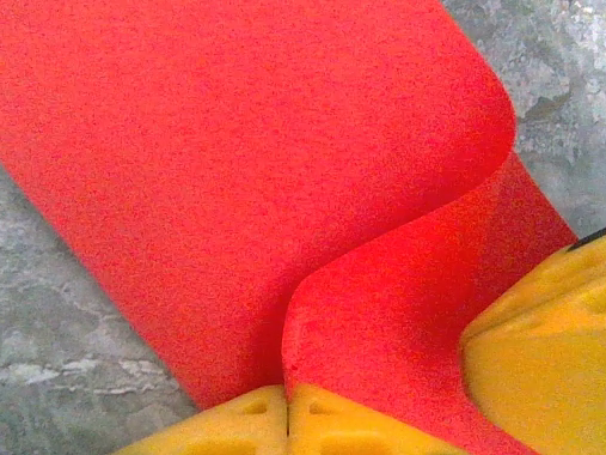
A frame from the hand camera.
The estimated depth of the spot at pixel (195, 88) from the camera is 86mm.
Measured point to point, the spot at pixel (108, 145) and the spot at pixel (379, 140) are 57mm apart.
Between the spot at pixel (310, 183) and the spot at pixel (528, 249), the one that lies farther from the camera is the spot at pixel (528, 249).
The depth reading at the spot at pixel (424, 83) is 110mm.
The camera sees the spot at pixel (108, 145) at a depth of 78mm.
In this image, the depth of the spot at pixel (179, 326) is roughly 84mm.
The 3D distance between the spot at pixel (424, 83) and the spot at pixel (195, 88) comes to 54mm.
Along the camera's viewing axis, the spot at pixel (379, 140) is 105mm out.
